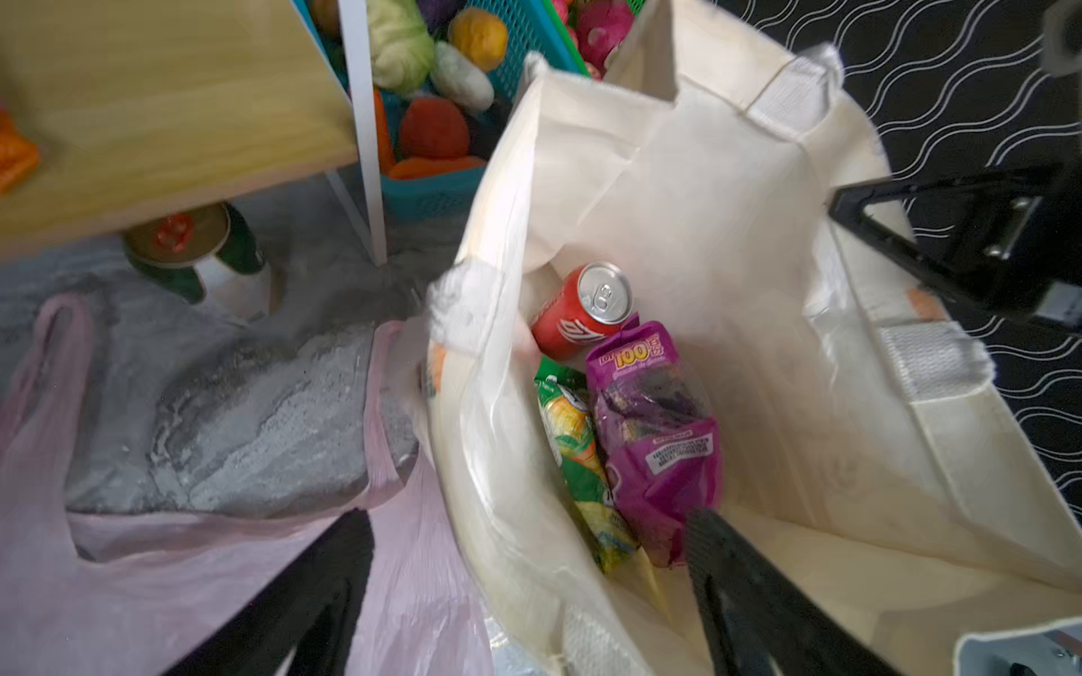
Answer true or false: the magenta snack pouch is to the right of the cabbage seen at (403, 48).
true

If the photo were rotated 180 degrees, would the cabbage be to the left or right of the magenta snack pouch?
right

